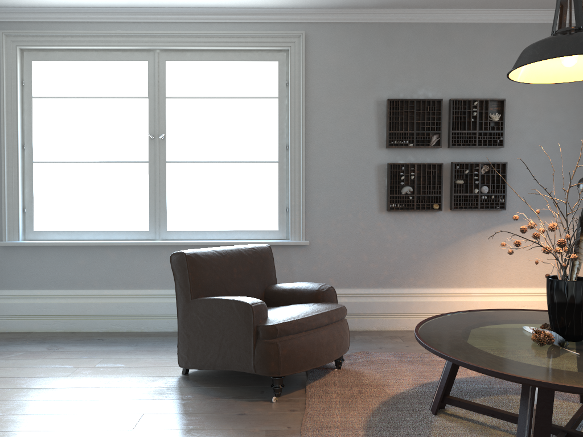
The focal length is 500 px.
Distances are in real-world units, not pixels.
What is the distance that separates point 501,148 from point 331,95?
5.08 ft

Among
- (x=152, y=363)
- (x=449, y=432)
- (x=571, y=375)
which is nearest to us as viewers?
(x=571, y=375)

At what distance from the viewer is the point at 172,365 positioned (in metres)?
3.42

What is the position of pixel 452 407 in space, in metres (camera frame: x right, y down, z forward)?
(0.85, 1.01, 2.66)

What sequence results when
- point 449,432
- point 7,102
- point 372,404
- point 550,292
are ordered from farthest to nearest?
1. point 7,102
2. point 372,404
3. point 449,432
4. point 550,292

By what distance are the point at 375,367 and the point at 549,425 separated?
1.55m

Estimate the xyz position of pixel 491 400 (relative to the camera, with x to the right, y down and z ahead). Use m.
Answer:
(1.09, 1.00, 2.74)

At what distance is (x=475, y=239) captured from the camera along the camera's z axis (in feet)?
14.4

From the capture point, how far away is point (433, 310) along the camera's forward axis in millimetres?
4351

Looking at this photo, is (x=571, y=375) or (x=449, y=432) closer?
(x=571, y=375)

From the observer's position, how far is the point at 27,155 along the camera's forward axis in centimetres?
436

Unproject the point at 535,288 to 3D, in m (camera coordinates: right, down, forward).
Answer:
(2.12, 0.64, 4.39)

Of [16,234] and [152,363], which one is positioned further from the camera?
[16,234]

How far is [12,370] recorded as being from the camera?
3.32 meters

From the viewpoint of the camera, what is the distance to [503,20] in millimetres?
4333

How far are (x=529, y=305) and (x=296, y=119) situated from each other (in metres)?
2.56

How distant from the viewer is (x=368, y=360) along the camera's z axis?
3.41 meters

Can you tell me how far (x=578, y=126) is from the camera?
4.38 meters

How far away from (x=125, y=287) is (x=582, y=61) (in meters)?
3.69

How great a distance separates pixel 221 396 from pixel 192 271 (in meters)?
0.76

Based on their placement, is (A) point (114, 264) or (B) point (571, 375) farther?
(A) point (114, 264)

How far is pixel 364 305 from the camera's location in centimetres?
434

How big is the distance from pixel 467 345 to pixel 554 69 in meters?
1.37
